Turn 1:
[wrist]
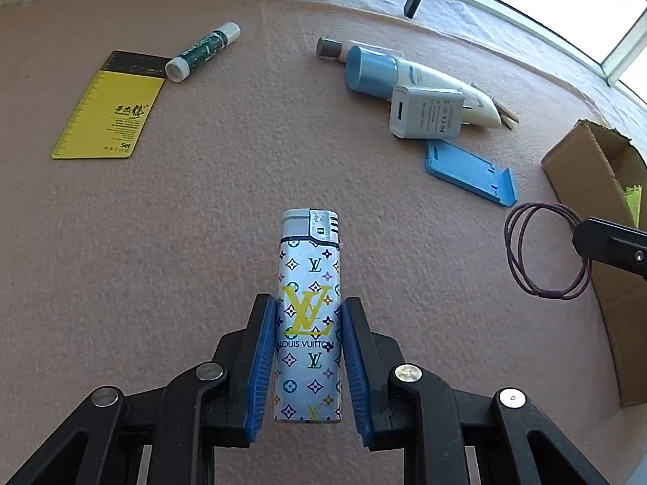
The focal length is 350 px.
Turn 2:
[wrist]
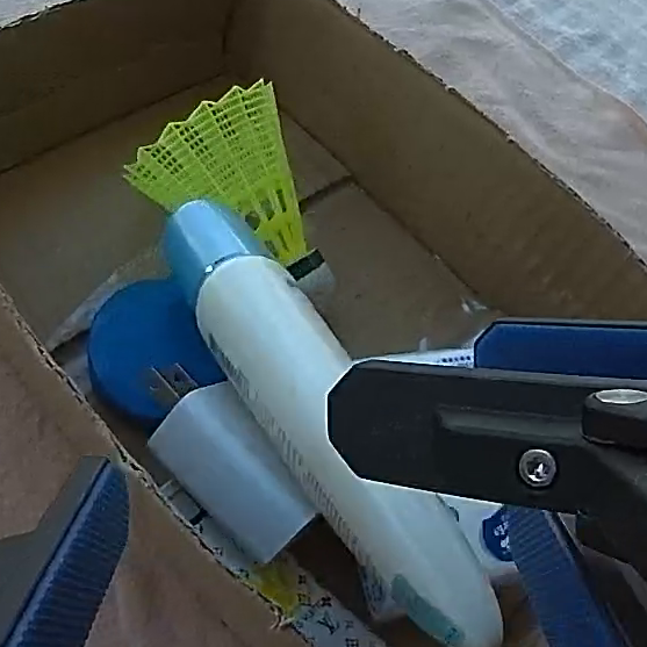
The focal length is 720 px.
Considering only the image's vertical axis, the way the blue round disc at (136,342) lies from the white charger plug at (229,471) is up.
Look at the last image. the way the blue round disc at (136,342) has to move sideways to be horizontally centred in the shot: right.
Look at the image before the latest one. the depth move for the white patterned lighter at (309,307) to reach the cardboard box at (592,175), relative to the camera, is farther
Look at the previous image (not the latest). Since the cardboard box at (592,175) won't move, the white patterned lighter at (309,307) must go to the right in the image to meet it.
